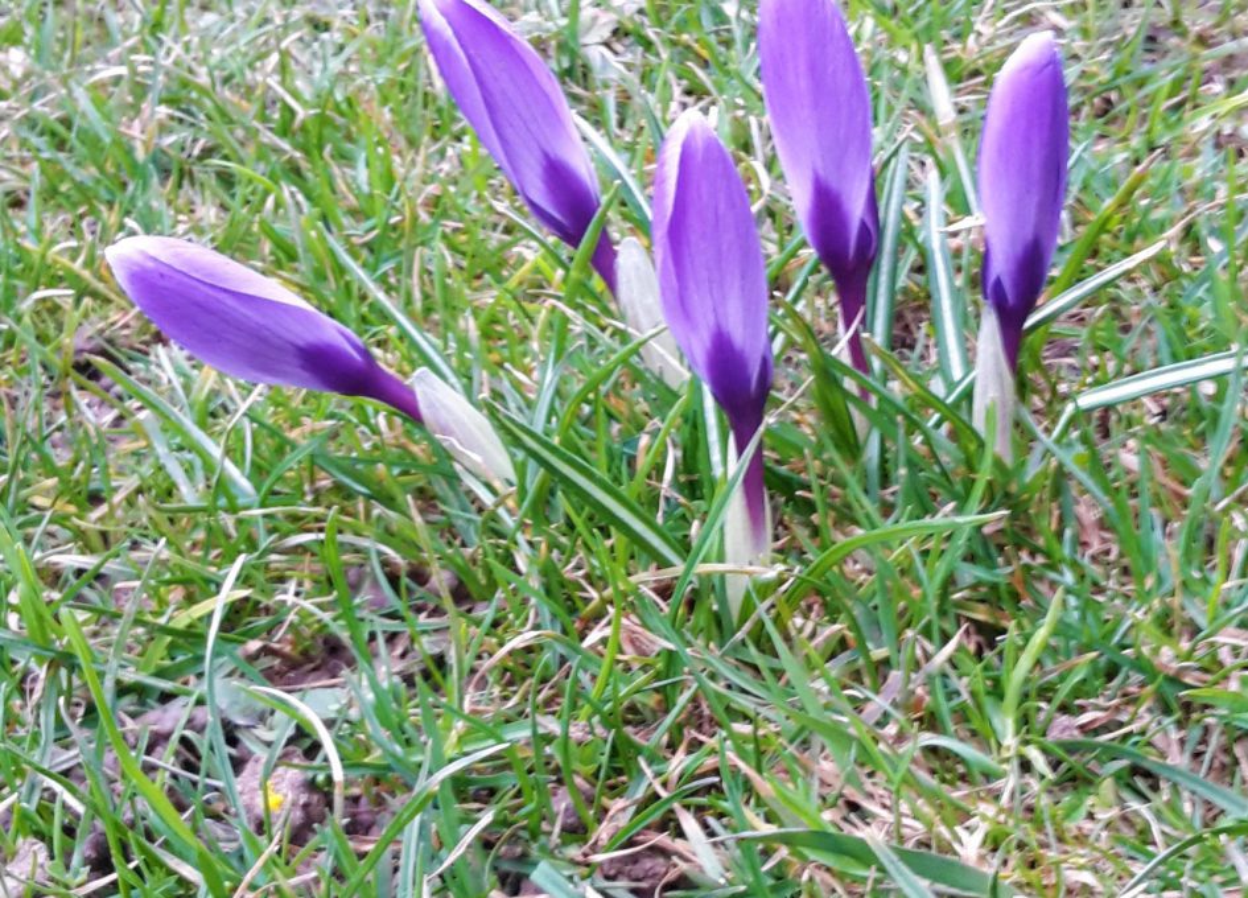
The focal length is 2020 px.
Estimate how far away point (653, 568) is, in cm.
31.1
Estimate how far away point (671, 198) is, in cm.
26.0
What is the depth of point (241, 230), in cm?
41.0
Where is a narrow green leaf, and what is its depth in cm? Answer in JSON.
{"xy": [944, 289], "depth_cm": 32.9}
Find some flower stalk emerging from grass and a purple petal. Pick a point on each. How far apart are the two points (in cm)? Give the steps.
Flower stalk emerging from grass: at (717, 305), depth ≈ 27.2 cm
Purple petal: at (247, 321), depth ≈ 29.2 cm
Offset in the image plane ≈ 6.7 cm
Depth offset = 29.2 - 27.2 = 2.0 cm
Distance = sqrt(offset in the image plane^2 + depth offset^2) = sqrt(6.7^2 + 2.0^2) = 7.0 cm
